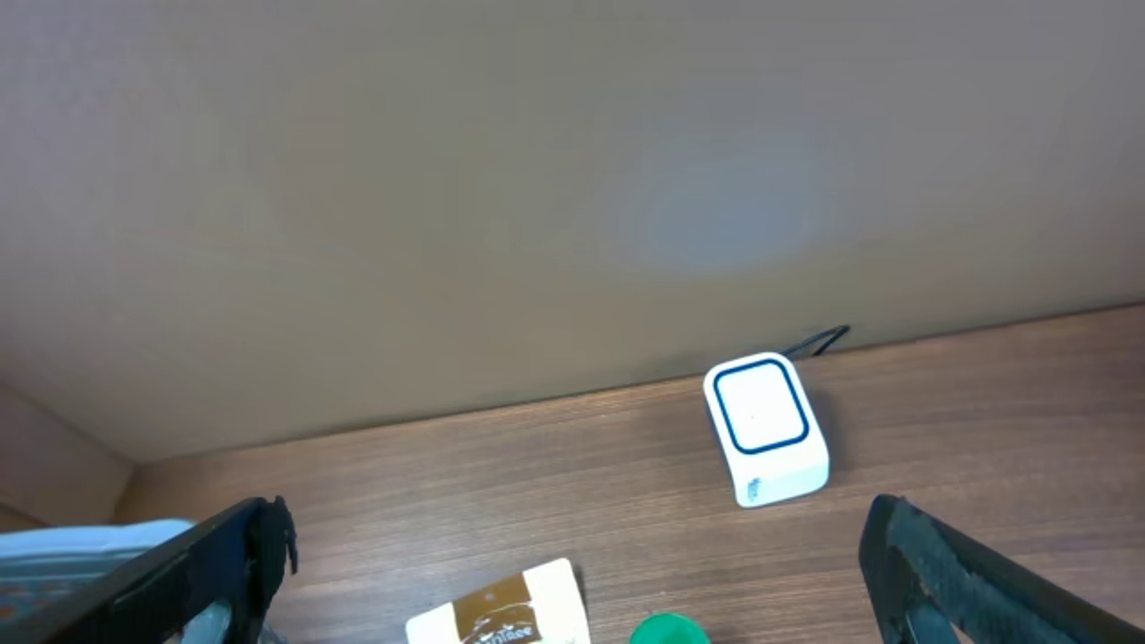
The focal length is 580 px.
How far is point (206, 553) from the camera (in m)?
0.077
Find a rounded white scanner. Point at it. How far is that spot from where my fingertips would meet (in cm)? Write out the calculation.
Where the fingertips would meet: at (567, 528), depth ≈ 9.5 cm
Rounded white scanner: at (773, 444), depth ≈ 53.1 cm
Ahead = object depth - fingertip depth = 53.1 - 9.5 = 43.6 cm
Right of the fingertips ≈ 18.5 cm
Down from the fingertips ≈ 7.8 cm
Distance = sqrt(ahead^2 + right^2 + down^2) = sqrt(43.6^2 + 18.5^2 + 7.8^2) = 48.0 cm
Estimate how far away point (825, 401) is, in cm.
62.1
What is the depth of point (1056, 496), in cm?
50.9
